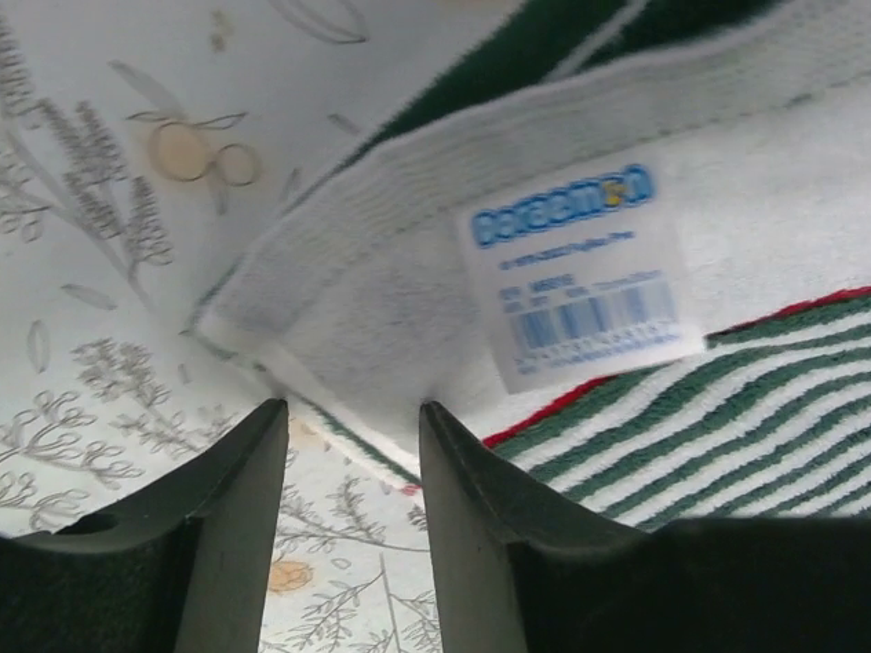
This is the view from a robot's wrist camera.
- How wide is the label, for grasping purposes? (Unit: centimetres)
= 5
- What's the range from the camera to the label? (Unit: centimetres)
= 13
